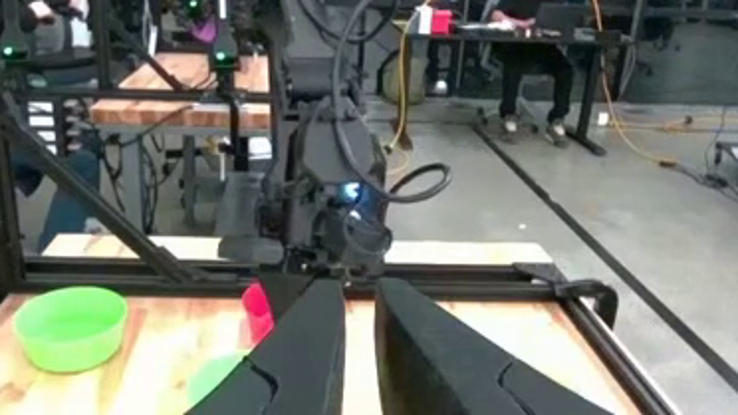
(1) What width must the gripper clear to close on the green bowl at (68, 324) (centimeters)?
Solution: 11.6 cm, roughly.
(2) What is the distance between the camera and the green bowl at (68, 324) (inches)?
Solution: I'd estimate 28.3 in.
